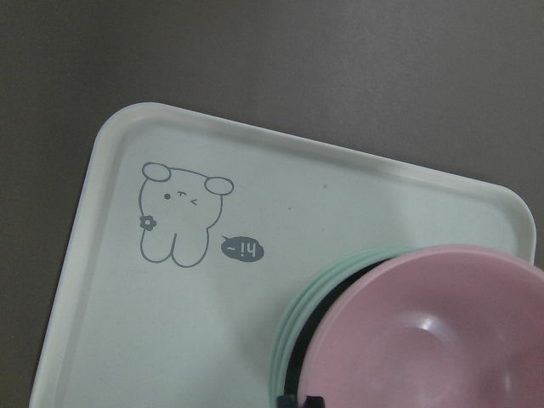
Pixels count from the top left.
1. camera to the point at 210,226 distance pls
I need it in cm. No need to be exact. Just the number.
26
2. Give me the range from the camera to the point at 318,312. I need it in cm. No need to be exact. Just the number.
19
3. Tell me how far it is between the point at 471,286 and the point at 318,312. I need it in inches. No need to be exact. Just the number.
3
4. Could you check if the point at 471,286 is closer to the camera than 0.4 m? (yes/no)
Yes.
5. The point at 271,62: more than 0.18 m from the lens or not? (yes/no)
Yes.
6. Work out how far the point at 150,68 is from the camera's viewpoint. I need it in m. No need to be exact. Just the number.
0.26
